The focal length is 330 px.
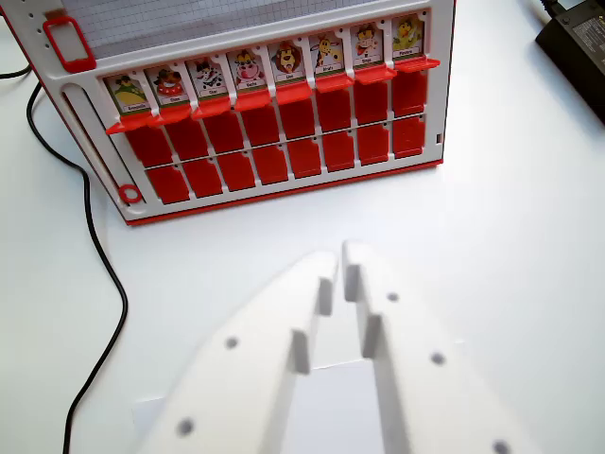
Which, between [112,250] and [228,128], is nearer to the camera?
[228,128]

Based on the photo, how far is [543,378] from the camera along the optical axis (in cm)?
25.0

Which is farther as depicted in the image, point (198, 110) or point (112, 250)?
point (112, 250)

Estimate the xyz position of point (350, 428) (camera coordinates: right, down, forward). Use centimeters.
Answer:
(3.4, 15.9, 24.4)

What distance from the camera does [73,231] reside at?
31.3 centimetres

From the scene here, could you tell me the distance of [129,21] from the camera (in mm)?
222

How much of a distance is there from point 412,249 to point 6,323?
0.37 metres

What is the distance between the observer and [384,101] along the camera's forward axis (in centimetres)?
27.0

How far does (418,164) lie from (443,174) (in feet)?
0.09

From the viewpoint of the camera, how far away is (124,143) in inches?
10.48

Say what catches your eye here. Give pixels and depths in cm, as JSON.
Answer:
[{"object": "black box", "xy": [576, 38], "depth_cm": 30.1}, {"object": "white counter", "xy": [511, 227], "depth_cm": 28.9}, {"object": "giraffe-looking card", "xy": [328, 53], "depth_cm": 25.0}]

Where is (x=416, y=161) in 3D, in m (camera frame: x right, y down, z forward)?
(0.104, -0.050, 0.304)

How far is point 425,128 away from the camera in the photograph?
28.6 centimetres

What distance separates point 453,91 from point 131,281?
0.36 meters

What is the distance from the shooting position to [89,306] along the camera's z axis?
0.29 meters

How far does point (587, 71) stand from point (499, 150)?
0.11 m

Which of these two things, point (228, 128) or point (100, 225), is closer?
point (228, 128)

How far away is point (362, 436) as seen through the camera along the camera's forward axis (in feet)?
0.79
